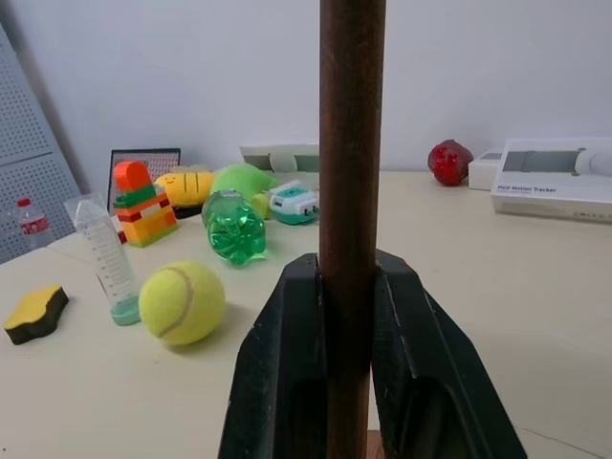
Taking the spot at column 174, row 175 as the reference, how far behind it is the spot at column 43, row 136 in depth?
66.3 centimetres
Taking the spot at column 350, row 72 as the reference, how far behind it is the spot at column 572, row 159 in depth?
30.5 centimetres
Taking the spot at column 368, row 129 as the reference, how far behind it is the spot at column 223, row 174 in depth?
52.1 centimetres
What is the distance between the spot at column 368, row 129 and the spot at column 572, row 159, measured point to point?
40.2 centimetres
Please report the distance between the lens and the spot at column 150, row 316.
27.4 centimetres
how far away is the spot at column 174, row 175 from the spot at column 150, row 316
38.7 centimetres
